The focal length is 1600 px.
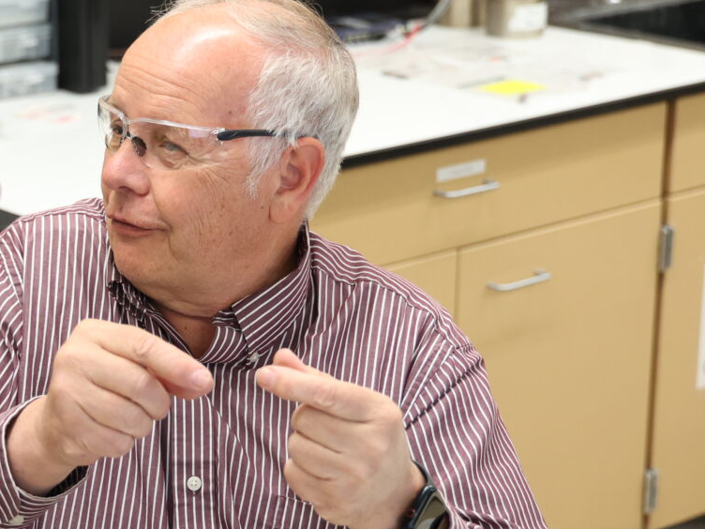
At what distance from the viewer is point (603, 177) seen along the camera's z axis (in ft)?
9.65

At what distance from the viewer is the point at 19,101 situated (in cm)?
279

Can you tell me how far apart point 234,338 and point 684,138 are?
169cm

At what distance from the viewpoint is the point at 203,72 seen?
4.88ft

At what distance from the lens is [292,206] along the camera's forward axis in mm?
1579

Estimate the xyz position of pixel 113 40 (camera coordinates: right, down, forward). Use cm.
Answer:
(-47, -44, 314)

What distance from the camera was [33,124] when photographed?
2648 mm

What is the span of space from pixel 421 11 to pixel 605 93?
782mm

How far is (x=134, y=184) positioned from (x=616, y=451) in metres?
1.84

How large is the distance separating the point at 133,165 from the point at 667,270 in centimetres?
179

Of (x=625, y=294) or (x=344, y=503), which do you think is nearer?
(x=344, y=503)

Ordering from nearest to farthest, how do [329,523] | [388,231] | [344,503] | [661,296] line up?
[344,503] → [329,523] → [388,231] → [661,296]

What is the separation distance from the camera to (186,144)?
4.93 feet

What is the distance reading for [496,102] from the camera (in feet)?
9.40

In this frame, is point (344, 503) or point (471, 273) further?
point (471, 273)

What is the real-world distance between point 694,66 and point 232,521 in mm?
1883

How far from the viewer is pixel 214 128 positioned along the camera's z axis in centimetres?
150

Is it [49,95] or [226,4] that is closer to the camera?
[226,4]

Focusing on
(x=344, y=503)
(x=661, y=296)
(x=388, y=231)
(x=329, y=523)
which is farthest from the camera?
(x=661, y=296)

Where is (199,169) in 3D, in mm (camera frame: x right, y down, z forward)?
(-145, -90, 1513)

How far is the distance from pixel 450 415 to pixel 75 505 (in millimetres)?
373

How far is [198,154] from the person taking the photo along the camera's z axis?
4.95ft

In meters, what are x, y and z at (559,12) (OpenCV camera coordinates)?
(0.46, -0.56, 3.60)
